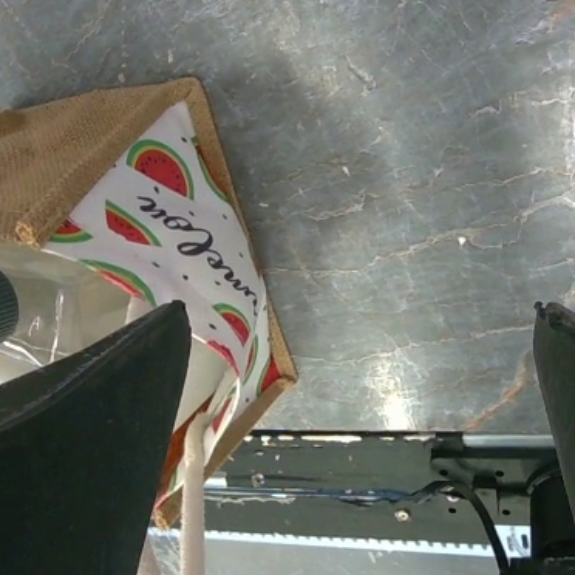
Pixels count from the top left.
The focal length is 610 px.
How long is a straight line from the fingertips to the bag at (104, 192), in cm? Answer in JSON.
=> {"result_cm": 17.8}
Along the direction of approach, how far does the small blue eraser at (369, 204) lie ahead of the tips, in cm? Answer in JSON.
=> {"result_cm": null}
